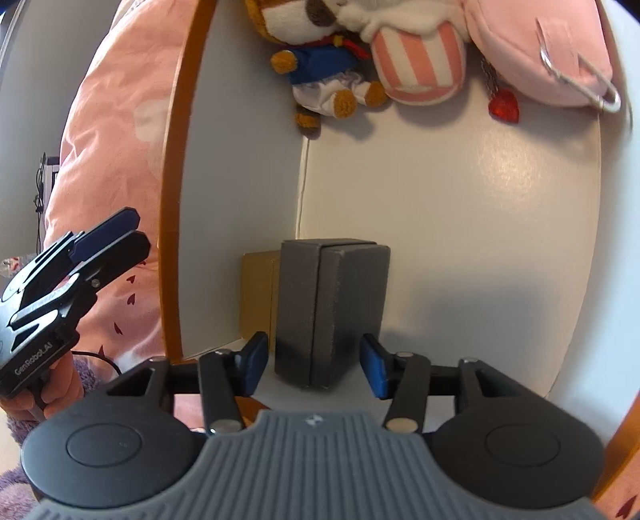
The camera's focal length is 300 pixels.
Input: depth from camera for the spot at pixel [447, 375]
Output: I'd say 0.08 meters.
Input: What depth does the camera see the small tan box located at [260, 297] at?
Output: Estimated at 0.18 meters.
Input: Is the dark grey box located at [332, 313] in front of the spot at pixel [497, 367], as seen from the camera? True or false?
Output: true
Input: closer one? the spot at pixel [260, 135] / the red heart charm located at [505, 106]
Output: The closer one is the red heart charm located at [505, 106].
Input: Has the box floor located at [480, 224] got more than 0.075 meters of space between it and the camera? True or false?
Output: true
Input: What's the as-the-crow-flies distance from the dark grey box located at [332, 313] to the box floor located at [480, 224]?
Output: Best guess: 0.11 meters.
